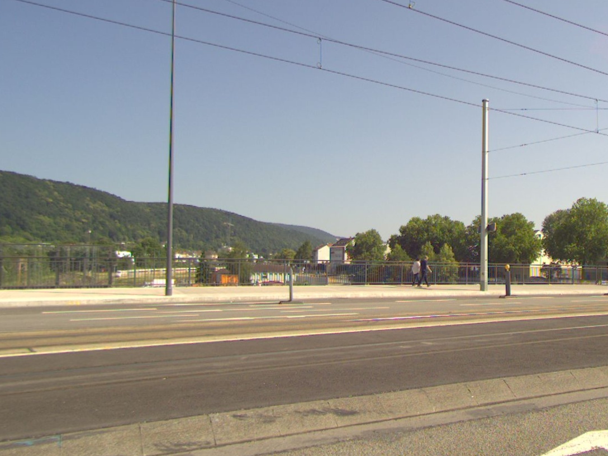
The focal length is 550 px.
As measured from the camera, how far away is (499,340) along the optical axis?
26.3ft

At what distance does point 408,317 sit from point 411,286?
15.3 m

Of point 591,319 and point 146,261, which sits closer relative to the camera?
point 591,319

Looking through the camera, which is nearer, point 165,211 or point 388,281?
point 165,211

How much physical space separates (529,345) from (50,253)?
2225 centimetres

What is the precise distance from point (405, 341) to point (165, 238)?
15930 mm

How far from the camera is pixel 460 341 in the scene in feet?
26.0

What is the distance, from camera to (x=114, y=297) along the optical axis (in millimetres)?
20849

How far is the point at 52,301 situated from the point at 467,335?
52.4 ft

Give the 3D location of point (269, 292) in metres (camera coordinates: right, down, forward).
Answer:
(-1.36, 2.54, 22.94)

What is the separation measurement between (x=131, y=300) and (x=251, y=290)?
15.6 ft

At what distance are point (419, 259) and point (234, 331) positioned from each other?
21.8m

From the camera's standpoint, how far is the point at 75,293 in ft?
68.8

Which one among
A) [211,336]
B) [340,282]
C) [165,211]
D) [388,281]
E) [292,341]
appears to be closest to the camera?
[292,341]

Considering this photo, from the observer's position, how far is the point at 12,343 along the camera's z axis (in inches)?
329

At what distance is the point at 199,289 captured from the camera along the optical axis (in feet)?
75.2

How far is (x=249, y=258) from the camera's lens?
2802 cm

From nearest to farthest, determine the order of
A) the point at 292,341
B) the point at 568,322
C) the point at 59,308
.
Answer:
1. the point at 292,341
2. the point at 568,322
3. the point at 59,308

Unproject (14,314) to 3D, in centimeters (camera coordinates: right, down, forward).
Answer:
(-707, 208, 1478)

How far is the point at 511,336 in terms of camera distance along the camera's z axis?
8.29m

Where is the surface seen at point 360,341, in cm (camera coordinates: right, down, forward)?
(82, 157, 787)

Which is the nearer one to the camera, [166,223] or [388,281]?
[166,223]

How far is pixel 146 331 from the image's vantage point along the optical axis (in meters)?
9.50
